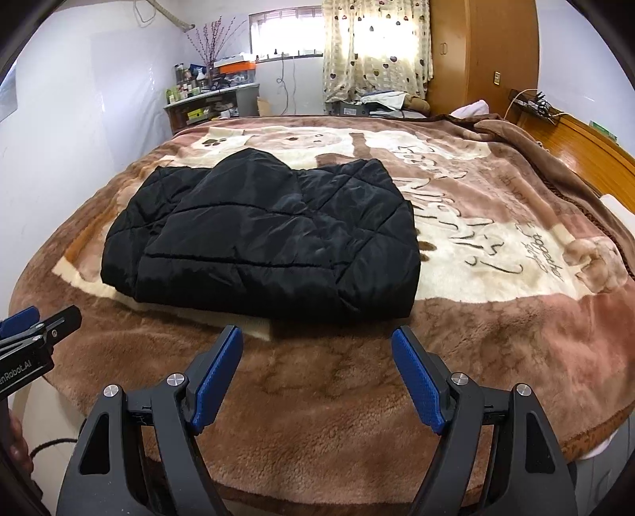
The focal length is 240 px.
- Distance of the spot at pixel <256, 384> from the lens?
- About 24.9 cm
- The spot at pixel <301, 68> — depth?
- About 157.9 cm
- How far from the camera would you say the spot at pixel <502, 147> is?
- About 64.2 cm
- what is distance of the spot at pixel <152, 148> to the camera
- About 148.6 cm
- For my depth test, please say which of the spot at pixel <126, 212> and the spot at pixel <298, 87> is the farther object.
- The spot at pixel <298, 87>
